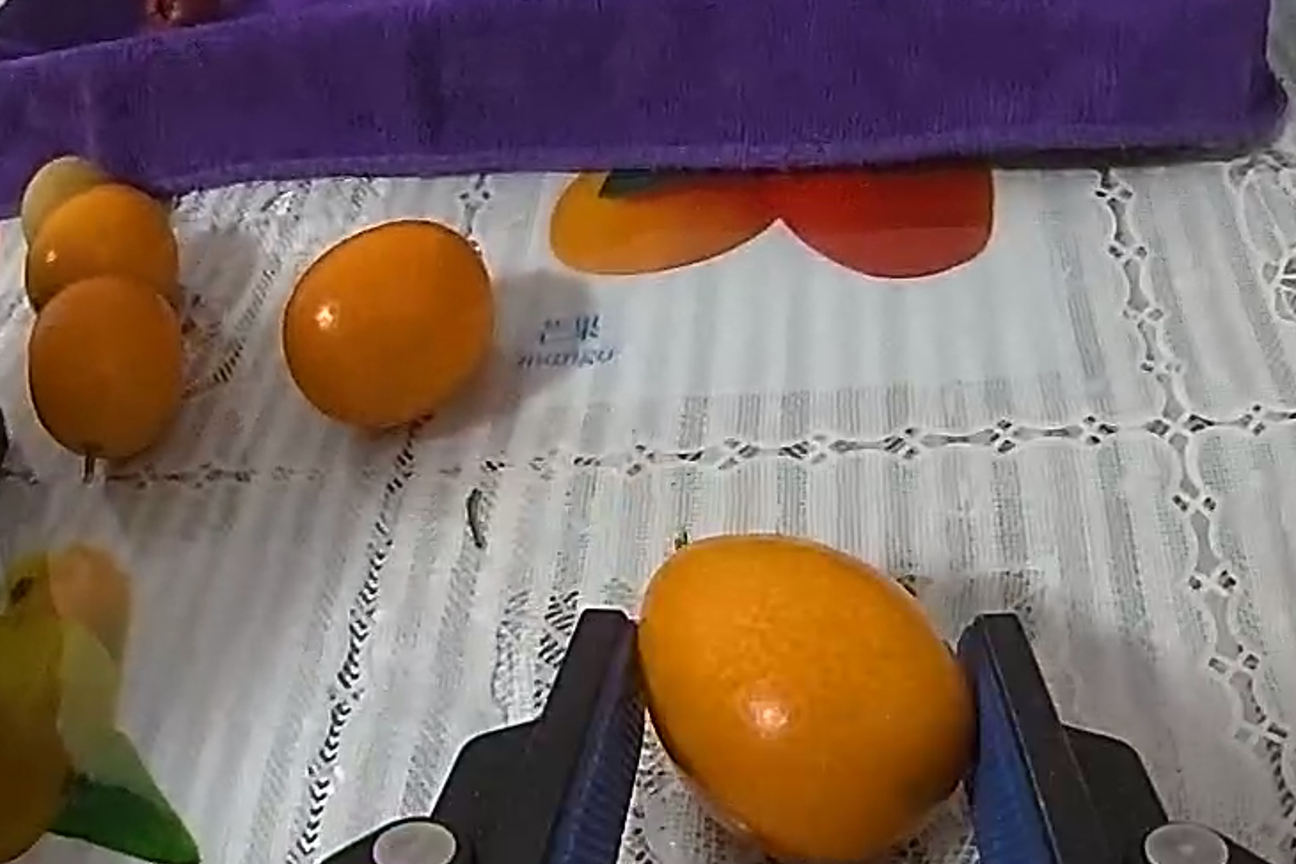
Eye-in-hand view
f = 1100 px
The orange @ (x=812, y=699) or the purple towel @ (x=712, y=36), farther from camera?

the purple towel

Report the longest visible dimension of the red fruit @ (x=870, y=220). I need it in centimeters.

I'd put the red fruit @ (x=870, y=220) at 3.6 centimeters.

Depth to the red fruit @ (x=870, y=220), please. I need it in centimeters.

Approximately 19.5 centimeters.

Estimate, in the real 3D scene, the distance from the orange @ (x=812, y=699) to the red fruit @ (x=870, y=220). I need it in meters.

About 0.113 meters.

